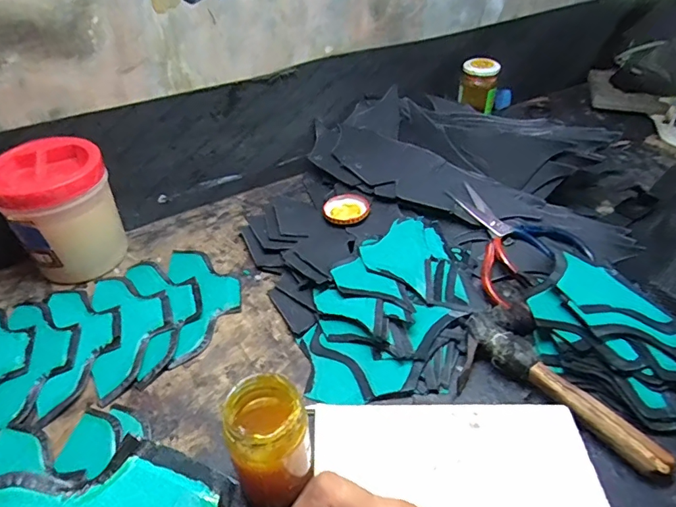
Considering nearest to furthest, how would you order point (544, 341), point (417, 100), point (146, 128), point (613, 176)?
point (544, 341) → point (146, 128) → point (613, 176) → point (417, 100)

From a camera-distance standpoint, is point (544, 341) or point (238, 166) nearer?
point (544, 341)

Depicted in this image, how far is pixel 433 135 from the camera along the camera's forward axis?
0.685m

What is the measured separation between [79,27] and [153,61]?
8.9 cm

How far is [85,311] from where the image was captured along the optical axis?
532 mm

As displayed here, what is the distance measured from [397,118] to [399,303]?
36.0 centimetres

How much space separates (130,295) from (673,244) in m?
0.610

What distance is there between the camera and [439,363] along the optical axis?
479mm

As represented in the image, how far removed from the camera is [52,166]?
21.48 inches

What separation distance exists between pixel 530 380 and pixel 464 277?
13.4 centimetres

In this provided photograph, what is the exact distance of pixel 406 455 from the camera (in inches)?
15.93

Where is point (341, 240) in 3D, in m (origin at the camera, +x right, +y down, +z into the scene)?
(0.005, -0.016, 0.597)

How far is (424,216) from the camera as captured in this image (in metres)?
0.622

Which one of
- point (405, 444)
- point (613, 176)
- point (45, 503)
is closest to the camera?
point (45, 503)

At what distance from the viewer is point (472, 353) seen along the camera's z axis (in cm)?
47.0

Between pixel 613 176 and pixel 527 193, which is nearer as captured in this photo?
pixel 527 193

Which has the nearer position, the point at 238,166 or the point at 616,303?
the point at 616,303

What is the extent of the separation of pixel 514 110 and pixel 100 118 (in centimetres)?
71.0

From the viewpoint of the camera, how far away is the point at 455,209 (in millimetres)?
598

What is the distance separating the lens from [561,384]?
1.423ft

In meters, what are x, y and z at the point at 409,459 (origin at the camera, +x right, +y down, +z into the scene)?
(0.060, 0.174, 0.403)

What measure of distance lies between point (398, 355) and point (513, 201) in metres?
0.281

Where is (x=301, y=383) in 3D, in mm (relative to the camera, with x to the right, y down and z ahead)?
(-36, 128, 465)
